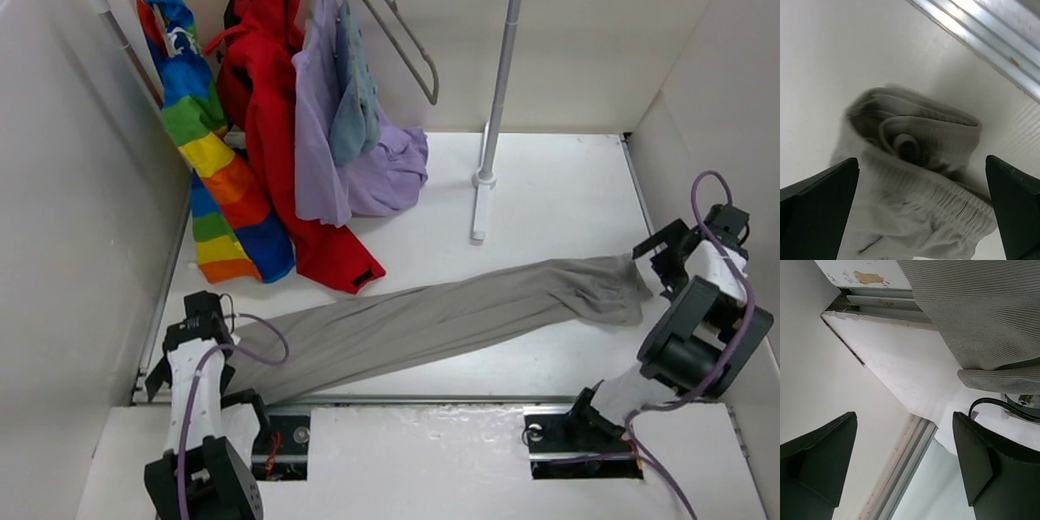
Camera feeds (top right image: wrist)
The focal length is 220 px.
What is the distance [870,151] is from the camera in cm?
18.2

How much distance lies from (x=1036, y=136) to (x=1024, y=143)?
0.037 ft

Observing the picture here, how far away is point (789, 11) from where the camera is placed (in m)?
0.20

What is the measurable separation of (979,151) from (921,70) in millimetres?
87

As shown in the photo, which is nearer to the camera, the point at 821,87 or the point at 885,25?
the point at 885,25

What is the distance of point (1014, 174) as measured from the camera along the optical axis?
100 mm

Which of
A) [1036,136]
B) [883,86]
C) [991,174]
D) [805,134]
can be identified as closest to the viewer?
[991,174]

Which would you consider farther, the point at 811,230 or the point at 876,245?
the point at 876,245

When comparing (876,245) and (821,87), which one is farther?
(876,245)

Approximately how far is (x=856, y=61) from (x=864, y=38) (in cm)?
2.2

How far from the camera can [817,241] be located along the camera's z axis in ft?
0.32

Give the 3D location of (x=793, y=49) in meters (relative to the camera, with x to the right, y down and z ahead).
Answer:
(-0.110, -0.076, 0.219)

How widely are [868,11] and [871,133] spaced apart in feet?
0.33

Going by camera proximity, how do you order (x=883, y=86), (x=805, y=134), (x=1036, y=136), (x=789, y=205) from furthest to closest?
(x=805, y=134)
(x=883, y=86)
(x=1036, y=136)
(x=789, y=205)

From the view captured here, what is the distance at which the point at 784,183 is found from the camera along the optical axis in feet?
1.01

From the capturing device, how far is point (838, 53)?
0.20 m

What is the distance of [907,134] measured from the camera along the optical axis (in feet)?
0.62

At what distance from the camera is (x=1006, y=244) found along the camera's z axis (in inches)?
4.16

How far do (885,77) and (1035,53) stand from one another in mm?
123

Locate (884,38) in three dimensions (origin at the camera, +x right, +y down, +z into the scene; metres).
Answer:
(-0.021, -0.076, 0.184)

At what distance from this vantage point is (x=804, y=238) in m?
0.09

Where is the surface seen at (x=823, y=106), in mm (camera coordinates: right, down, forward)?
(-87, -24, 233)

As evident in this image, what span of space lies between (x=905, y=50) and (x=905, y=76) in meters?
0.02
